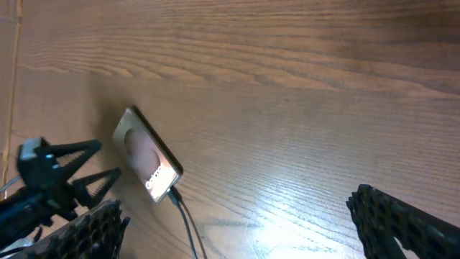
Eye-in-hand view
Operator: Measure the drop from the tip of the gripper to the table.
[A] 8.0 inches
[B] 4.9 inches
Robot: [A] 8.0 inches
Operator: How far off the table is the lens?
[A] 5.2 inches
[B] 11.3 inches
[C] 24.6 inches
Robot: [B] 11.3 inches
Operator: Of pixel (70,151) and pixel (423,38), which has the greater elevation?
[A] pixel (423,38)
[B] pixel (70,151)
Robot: [B] pixel (70,151)
